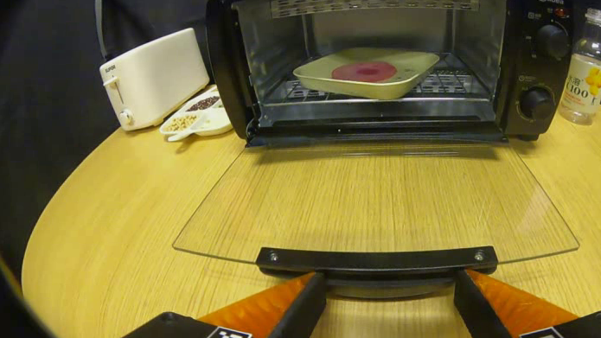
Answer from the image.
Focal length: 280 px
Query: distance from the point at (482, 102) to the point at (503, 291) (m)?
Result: around 0.210 m
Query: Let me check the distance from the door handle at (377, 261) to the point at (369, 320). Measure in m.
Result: around 0.044 m
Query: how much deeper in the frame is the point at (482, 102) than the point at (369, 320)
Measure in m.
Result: around 0.080 m
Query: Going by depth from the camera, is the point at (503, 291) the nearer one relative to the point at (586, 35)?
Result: yes
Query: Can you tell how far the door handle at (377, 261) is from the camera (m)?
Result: around 0.141 m
